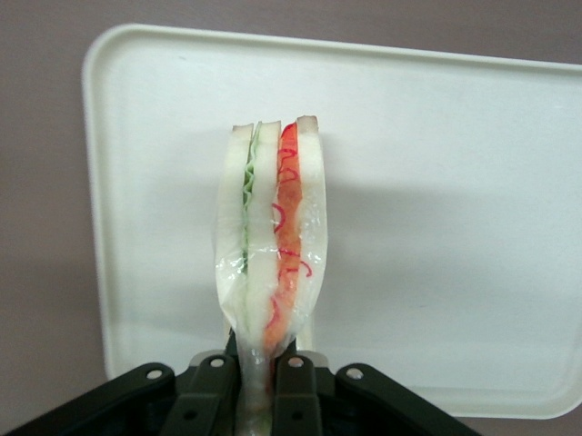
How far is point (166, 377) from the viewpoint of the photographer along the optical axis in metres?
0.11

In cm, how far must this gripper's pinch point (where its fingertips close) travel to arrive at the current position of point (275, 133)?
10.0

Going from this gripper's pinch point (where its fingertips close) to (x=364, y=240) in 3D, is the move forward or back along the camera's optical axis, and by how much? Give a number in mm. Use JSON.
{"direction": "forward", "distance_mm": 87}

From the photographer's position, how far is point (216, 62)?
0.712ft

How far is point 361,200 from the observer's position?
243 millimetres

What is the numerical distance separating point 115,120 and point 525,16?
0.26 metres

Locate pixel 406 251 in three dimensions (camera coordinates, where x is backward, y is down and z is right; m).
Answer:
(-0.254, 0.020, 0.081)

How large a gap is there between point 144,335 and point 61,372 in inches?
2.99

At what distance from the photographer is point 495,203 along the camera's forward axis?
0.809 feet

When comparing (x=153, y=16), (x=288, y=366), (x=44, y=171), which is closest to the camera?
(x=288, y=366)

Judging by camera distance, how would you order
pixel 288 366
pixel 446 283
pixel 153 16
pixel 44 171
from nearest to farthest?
pixel 288 366, pixel 153 16, pixel 44 171, pixel 446 283

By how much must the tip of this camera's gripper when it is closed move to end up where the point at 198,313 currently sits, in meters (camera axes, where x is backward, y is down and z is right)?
(-0.099, 0.016, -0.059)

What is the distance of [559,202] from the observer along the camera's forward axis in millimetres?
248

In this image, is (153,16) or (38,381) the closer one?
(153,16)

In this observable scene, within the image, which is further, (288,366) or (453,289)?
(453,289)

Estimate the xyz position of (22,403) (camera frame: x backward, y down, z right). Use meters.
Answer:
(-0.281, 0.144, -0.216)

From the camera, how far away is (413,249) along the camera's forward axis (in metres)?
0.25

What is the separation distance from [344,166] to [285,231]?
0.335ft

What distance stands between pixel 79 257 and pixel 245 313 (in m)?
0.18

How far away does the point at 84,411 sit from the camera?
0.09 m

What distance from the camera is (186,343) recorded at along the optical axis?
27.0 cm

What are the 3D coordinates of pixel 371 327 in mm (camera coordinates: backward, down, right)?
(-270, 80, 60)

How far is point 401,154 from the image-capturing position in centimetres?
23.6

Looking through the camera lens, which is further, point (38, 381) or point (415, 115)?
point (38, 381)

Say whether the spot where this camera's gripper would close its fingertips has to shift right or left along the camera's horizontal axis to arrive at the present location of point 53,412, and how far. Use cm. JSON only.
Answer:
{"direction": "left", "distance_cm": 5.1}

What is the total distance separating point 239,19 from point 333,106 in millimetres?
77
